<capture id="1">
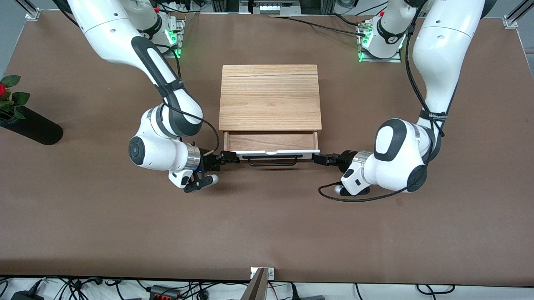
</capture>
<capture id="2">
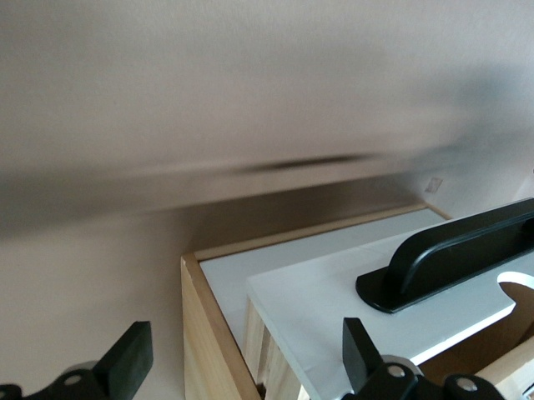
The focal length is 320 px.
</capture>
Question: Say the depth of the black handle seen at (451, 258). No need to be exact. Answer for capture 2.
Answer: approx. 0.22 m

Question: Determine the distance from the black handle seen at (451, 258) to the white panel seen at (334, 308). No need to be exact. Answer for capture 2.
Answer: approx. 0.10 m

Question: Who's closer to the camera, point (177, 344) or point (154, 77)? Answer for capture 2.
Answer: point (154, 77)

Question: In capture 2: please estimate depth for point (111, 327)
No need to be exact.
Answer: approx. 0.31 m

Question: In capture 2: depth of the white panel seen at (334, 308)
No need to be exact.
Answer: approx. 0.19 m

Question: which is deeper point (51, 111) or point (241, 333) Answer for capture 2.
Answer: point (241, 333)

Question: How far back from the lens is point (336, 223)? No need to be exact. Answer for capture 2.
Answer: approx. 0.39 m

